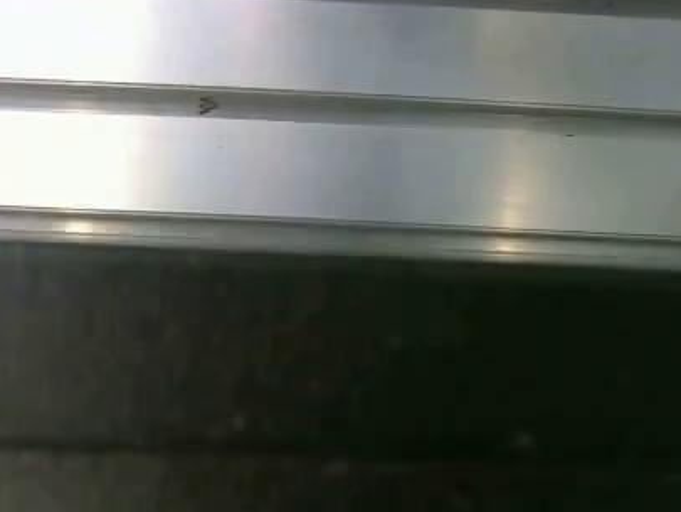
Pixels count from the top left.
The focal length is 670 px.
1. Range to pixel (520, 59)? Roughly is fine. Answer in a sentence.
It's 22 cm away.
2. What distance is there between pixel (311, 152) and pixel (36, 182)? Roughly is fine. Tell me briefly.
9 cm
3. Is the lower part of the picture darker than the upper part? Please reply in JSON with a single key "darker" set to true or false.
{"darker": true}
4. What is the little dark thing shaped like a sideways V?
A small dark arrow-like mark
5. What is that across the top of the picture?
It is a shiny silver metal surface with long grooves running across it.
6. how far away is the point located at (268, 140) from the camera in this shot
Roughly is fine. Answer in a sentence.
It's about 21 cm away.
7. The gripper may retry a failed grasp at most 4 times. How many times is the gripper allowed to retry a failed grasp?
It may retry a failed grasp up to 4 times.
